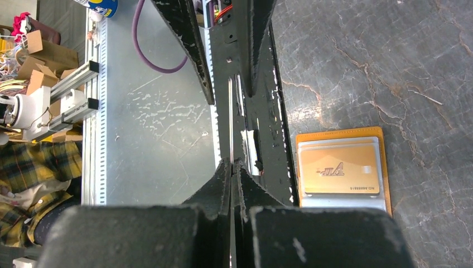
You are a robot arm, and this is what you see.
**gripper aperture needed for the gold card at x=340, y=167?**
0.057 m or so.

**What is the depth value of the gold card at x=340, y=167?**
That's 0.290 m.

